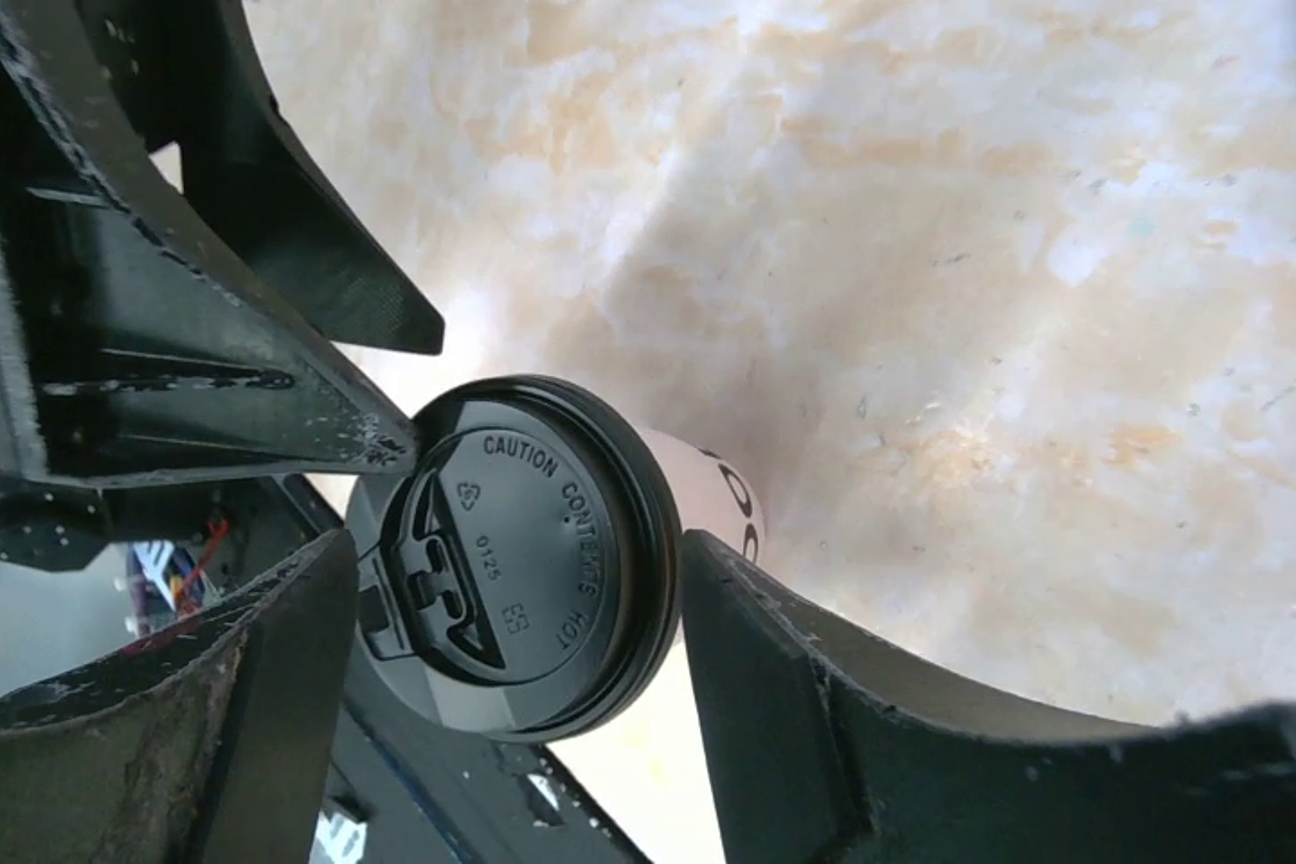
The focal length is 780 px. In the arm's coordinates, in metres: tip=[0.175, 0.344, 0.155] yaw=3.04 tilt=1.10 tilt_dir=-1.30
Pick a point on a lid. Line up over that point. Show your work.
Lid: at (519, 539)
Going straight down, the gripper lands at: (571, 542)
Offset right in the image: about -0.012 m
Offset up in the image: about 0.001 m
Image right, in the arm's axes = (cos(yaw), sin(yaw)) = (cos(3.04), sin(3.04)) = (-0.995, 0.101)
Image up, in the arm's axes = (-sin(yaw), cos(yaw)) = (-0.101, -0.995)
Move = offset right * image right + offset up * image up = -0.012 * (-0.995, 0.101) + 0.001 * (-0.101, -0.995) = (0.012, -0.002) m
Target = tip + move = (0.175, 0.344) + (0.012, -0.002) = (0.187, 0.342) m
Distance to move = sqrt(0.012^2 + (-0.002)^2) = 0.012 m
Already lined up (within 0.02 m)? 0.012 < 0.02, so yes
